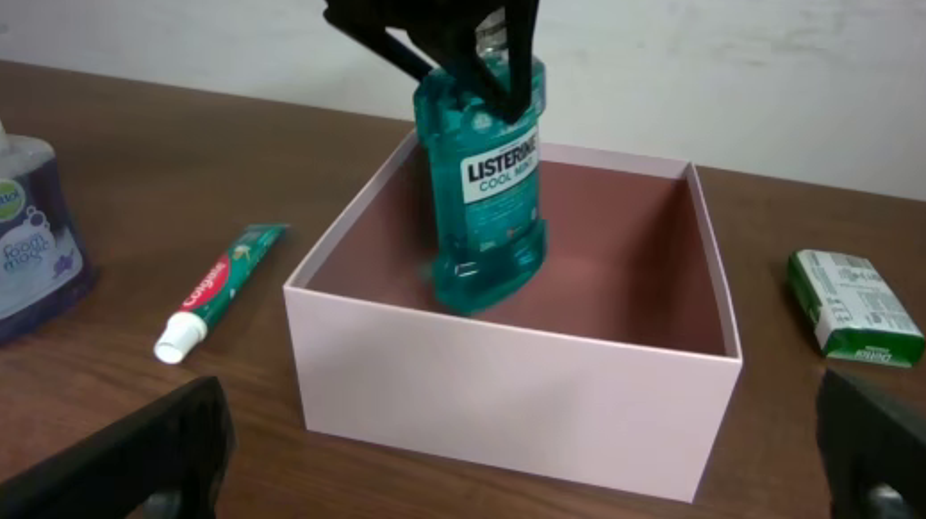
| fingers to the teal mouthwash bottle forward along the tool axis | 19.2 cm |
| fingertip distance (the toothpaste tube at (198, 314)) | 30.2 cm |
| side offset from the jaws to the teal mouthwash bottle | 1.5 cm left |
